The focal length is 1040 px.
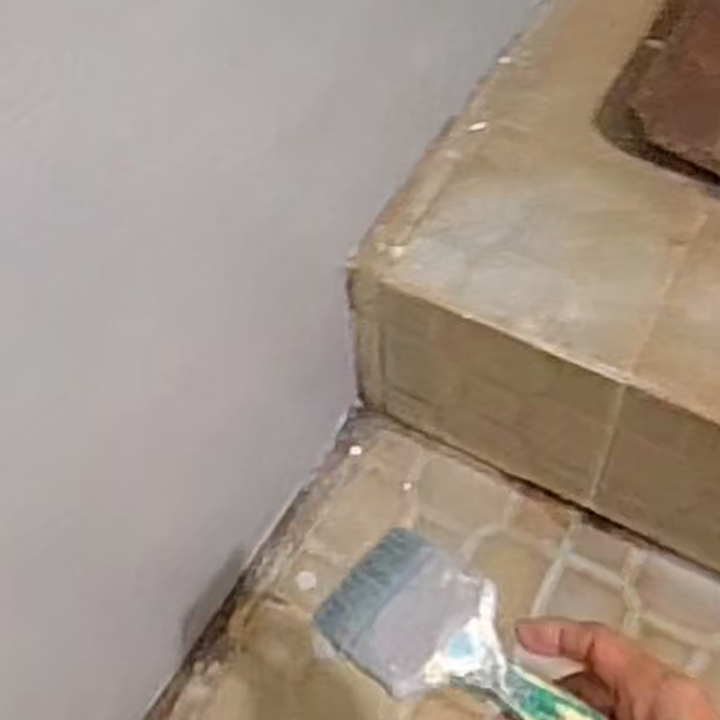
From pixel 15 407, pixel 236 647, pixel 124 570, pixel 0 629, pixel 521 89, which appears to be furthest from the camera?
pixel 521 89

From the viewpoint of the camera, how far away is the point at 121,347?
0.61 meters

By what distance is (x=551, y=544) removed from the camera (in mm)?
887

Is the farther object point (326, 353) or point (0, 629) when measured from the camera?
point (326, 353)

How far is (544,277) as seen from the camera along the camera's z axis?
2.629 feet

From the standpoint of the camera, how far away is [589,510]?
880 millimetres

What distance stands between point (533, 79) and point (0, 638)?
64.0cm

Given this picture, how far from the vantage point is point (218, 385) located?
724mm

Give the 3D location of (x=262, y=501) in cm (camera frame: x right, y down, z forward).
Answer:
(-7.8, 11.3, 84.5)

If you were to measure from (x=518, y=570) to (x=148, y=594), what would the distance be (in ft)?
1.04

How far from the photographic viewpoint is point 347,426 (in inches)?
37.29

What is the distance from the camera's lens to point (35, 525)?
0.59m

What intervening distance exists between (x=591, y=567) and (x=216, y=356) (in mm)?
379

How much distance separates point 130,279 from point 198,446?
17.3cm

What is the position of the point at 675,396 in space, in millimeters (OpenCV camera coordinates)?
(223, 26, 736)

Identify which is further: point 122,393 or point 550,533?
point 550,533

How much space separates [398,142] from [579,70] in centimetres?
23.6

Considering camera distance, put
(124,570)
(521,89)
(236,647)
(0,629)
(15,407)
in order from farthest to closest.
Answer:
1. (521,89)
2. (236,647)
3. (124,570)
4. (0,629)
5. (15,407)

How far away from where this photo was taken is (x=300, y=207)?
28.61 inches

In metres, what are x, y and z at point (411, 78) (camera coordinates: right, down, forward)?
(0.041, -0.222, 0.804)

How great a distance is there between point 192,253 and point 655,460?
0.39 meters

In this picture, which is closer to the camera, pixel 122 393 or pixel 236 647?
pixel 122 393

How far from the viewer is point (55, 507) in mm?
603
